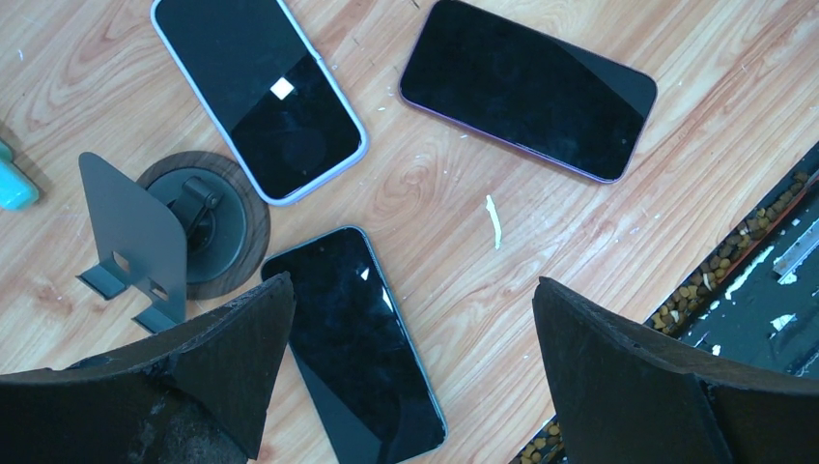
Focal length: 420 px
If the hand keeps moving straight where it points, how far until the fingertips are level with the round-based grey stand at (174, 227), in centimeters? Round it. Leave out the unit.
4
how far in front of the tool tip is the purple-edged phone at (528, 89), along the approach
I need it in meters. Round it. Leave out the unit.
0.15
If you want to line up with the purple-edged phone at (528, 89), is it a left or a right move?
right
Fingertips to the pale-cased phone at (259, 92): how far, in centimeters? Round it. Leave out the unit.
18
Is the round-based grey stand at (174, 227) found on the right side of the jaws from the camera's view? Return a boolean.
False
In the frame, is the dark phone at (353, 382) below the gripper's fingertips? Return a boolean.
True
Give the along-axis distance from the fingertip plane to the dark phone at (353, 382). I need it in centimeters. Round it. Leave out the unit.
1
